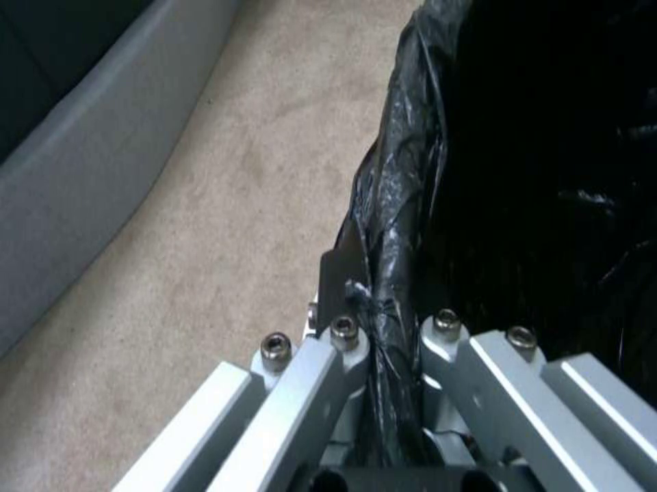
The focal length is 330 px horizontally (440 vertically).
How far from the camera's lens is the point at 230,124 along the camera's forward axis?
75.4 cm

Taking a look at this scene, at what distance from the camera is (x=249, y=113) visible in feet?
2.497

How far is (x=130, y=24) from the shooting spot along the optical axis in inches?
23.45

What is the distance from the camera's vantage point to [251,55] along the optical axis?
88.4 cm

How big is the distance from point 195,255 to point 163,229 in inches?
3.76

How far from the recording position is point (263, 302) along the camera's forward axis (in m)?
0.519

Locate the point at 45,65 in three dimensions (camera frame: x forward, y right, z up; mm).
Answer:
(483, -412, 202)

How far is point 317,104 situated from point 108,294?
19.36 inches

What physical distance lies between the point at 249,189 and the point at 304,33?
442 mm

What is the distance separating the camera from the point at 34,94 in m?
0.474

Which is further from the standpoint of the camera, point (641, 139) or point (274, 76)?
point (274, 76)

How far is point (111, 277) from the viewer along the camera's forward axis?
59.0cm

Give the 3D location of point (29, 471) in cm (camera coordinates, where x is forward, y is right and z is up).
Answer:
(45.0, -40.4, -22.4)

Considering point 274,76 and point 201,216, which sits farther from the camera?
point 274,76

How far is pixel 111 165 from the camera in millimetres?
579

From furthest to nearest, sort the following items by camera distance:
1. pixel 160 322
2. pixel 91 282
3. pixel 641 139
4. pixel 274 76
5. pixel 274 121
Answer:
pixel 274 76
pixel 274 121
pixel 91 282
pixel 160 322
pixel 641 139

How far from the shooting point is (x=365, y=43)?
2.726ft

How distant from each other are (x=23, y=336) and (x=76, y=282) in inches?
3.80

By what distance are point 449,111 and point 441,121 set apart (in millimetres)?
11

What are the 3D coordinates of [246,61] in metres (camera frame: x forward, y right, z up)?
(0.876, -0.215, 0.372)

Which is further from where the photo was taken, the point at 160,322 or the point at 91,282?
the point at 91,282

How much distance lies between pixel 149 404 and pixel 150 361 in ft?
0.166

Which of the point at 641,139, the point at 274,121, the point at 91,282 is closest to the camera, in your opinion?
the point at 641,139
